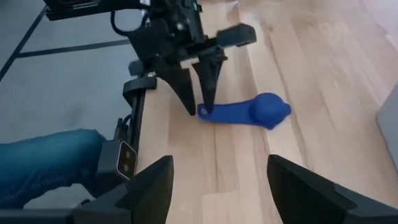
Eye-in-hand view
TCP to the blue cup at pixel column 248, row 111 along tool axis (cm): 21.9
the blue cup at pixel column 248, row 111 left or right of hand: right
